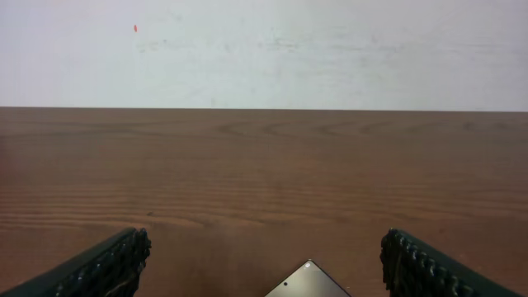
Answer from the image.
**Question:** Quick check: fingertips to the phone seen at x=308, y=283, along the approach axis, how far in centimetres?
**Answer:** 9.9 centimetres

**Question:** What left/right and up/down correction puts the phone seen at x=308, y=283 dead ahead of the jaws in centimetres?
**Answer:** right: 4.1 centimetres / down: 15.3 centimetres

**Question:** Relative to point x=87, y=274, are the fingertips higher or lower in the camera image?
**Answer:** higher

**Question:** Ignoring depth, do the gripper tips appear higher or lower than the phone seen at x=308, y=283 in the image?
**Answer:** higher

